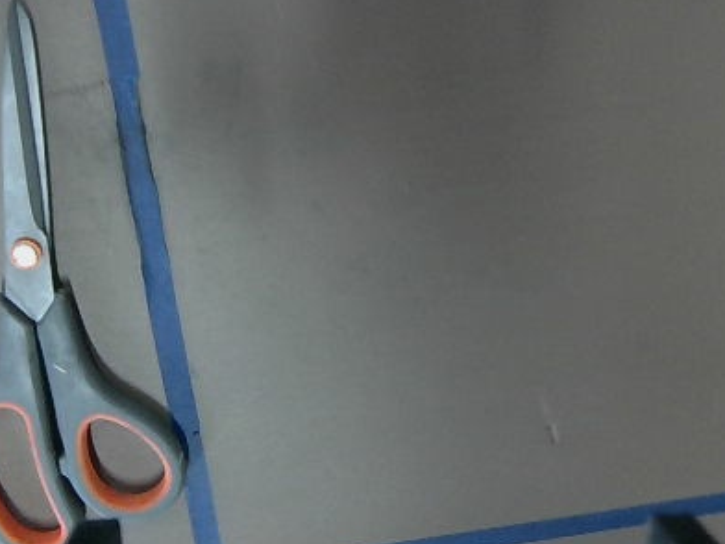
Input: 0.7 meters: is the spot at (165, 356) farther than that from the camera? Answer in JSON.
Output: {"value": false}
